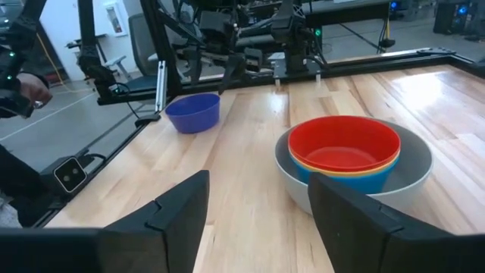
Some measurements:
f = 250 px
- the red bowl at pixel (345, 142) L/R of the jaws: Right.
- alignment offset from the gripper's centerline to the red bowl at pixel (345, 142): Right 13 centimeters; down 6 centimeters.
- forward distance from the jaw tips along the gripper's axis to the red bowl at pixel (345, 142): 20 centimeters.
